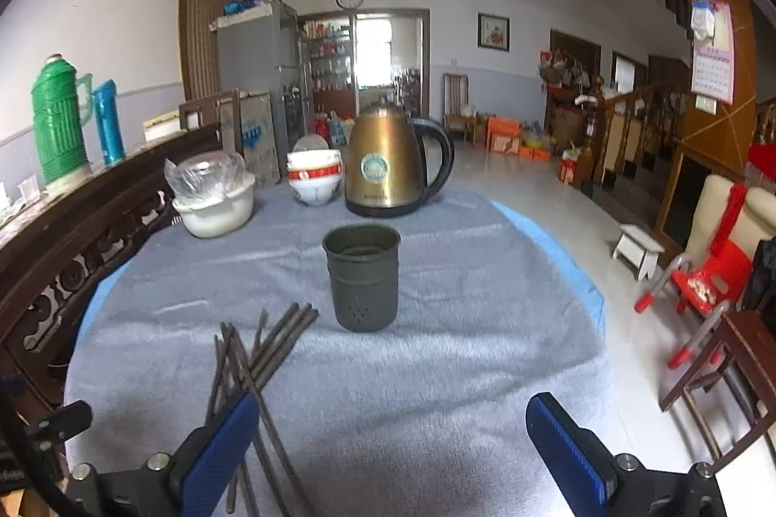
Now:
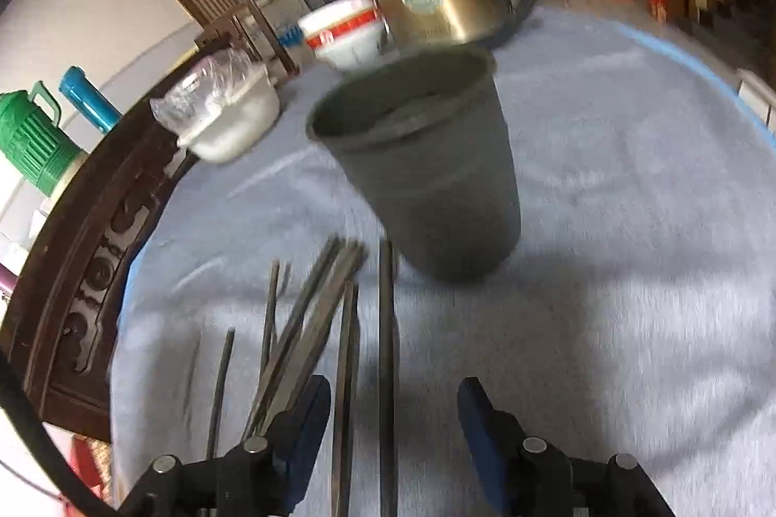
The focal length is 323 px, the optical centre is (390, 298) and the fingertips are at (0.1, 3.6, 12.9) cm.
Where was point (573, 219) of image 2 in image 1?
[422, 311]
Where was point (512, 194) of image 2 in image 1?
[395, 298]
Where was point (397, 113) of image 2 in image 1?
[357, 249]
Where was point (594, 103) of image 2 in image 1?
[454, 257]
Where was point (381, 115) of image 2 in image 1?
[348, 247]
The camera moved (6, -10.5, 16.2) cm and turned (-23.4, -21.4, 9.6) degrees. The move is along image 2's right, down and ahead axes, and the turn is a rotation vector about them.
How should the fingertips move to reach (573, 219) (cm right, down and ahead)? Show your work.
In image 1: (422, 311)
Lens distortion: too large to triangulate
Depth by eye ≈ 15.7 cm
Right of the camera ≈ 10.3 cm
Down from the camera ≈ -4.5 cm
Offset = (right, down, depth) − fingertips = (10.3, -4.5, 15.7) − (0.1, 3.6, 12.9) = (10.2, -8.1, 2.8) cm
Between the fingers? no
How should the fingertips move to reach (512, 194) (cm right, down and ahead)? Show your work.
In image 1: (395, 298)
Lens distortion: too large to triangulate
Depth by eye ≈ 13.7 cm
Right of the camera ≈ 5.7 cm
Down from the camera ≈ -4.9 cm
Offset = (right, down, depth) − fingertips = (5.7, -4.9, 13.7) − (0.1, 3.6, 12.9) = (5.6, -8.5, 0.8) cm
Between the fingers? no
